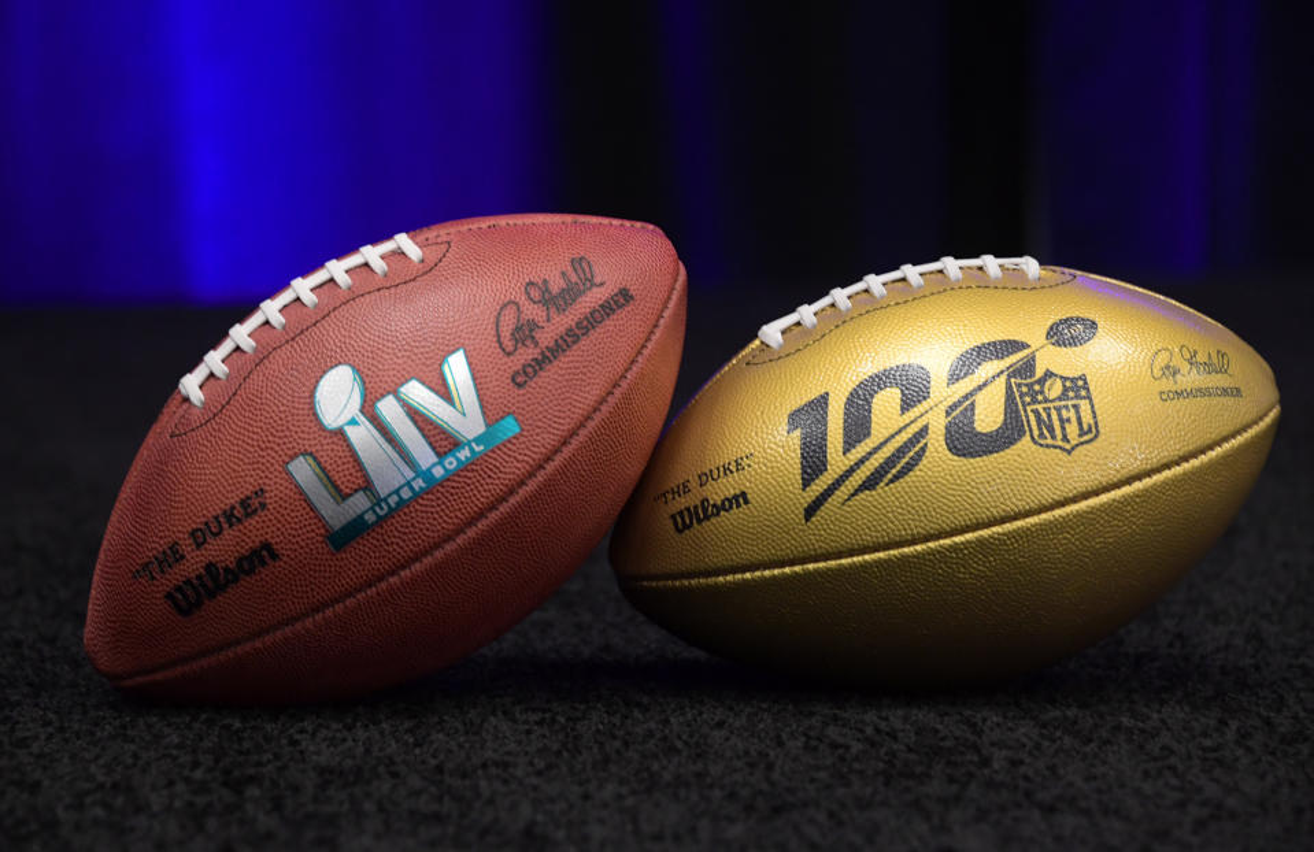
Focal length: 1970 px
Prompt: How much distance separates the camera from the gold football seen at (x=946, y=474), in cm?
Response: roughly 75.4 centimetres

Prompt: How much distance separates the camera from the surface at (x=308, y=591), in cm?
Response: roughly 74.2 centimetres

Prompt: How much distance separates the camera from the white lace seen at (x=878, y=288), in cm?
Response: roughly 81.2 centimetres

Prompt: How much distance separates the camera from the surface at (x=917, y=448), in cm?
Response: roughly 75.8 centimetres

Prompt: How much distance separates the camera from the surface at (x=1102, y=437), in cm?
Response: roughly 76.0 centimetres

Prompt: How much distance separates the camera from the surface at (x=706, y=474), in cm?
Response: roughly 78.4 centimetres

